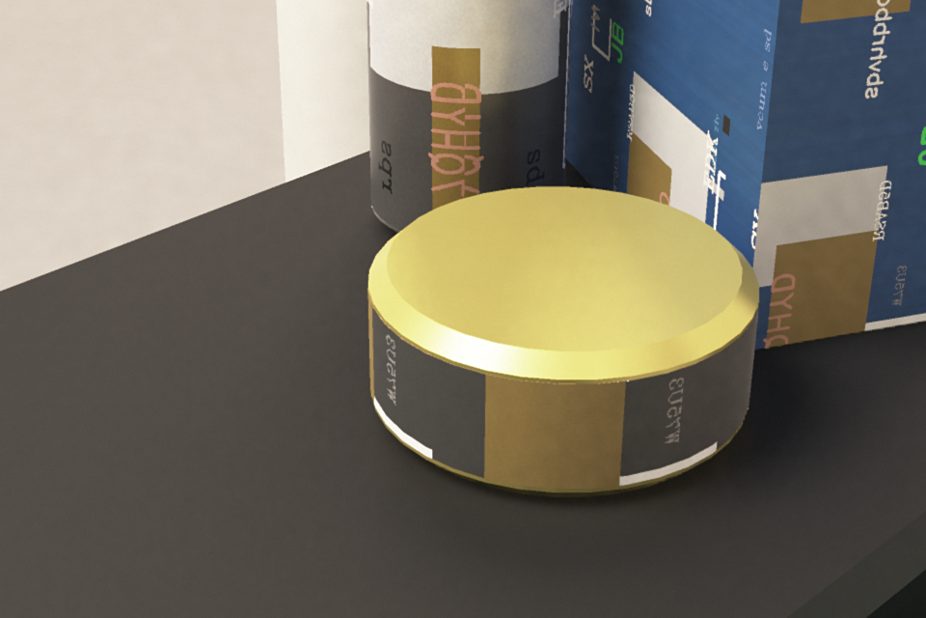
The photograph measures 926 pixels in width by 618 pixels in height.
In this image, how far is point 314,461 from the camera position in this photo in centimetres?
36.3

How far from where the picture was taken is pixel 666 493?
353 mm

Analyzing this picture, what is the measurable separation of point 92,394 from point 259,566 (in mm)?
77

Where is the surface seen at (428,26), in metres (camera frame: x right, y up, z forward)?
(-0.008, 0.069, 0.416)

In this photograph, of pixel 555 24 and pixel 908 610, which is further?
pixel 908 610

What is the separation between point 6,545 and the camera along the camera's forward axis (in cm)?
33.6

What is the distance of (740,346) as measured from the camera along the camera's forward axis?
1.153ft

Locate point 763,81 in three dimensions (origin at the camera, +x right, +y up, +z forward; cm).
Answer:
(6.6, 5.0, 37.3)

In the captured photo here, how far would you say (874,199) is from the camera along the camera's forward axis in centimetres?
39.3

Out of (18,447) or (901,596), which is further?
(901,596)

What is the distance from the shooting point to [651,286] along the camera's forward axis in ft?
1.176

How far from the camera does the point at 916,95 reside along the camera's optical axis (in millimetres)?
383

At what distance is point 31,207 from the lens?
3366mm

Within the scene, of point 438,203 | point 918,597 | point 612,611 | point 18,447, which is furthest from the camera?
point 918,597

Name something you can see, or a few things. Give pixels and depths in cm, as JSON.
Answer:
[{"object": "can", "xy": [561, 340], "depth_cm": 33.8}]

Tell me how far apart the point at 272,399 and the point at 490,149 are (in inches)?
3.60

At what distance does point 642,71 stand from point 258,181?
121.48 inches

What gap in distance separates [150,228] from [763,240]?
2.978 metres
